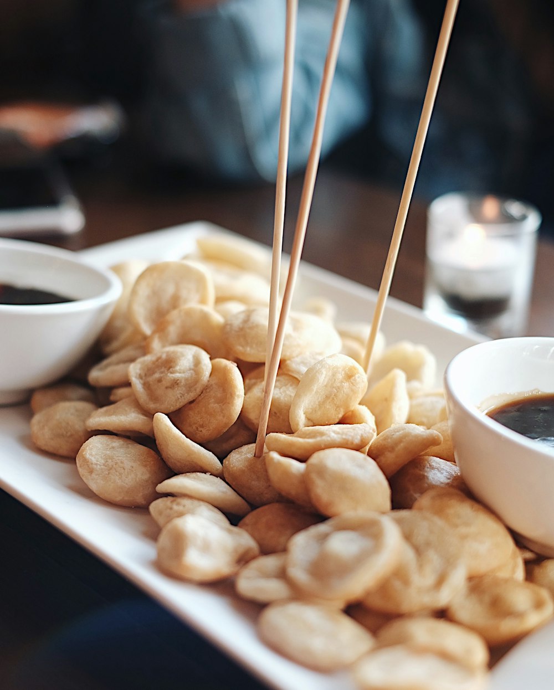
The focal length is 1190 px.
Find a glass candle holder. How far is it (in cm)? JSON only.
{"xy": [480, 263], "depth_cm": 56.9}
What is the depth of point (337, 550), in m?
0.376
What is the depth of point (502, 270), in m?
0.568
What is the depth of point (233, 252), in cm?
55.5
